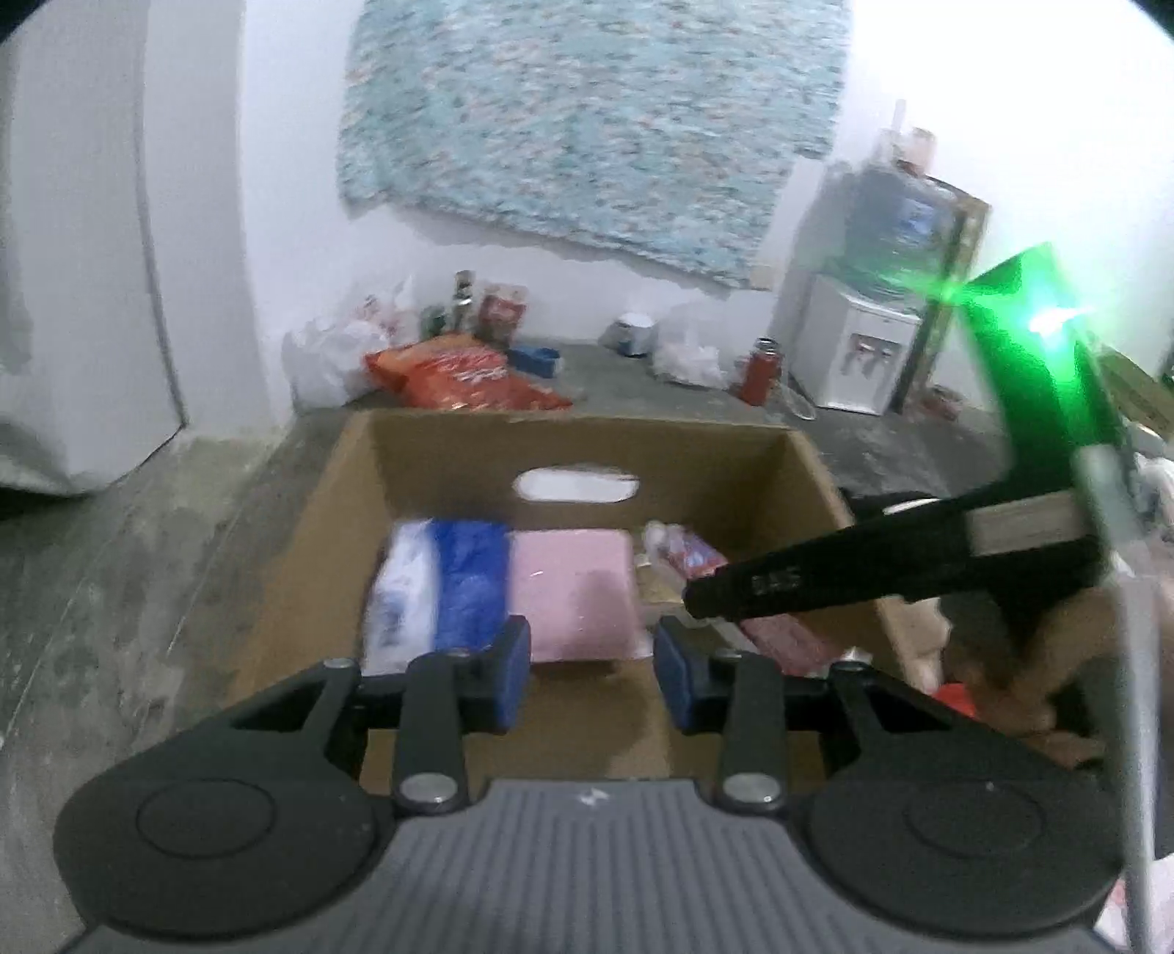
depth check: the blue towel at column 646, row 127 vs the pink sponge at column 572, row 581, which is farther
the blue towel
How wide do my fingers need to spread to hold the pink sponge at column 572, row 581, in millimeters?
79 mm
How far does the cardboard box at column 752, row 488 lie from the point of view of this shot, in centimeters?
37.0 cm
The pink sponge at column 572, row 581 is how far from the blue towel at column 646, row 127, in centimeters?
141.0 cm
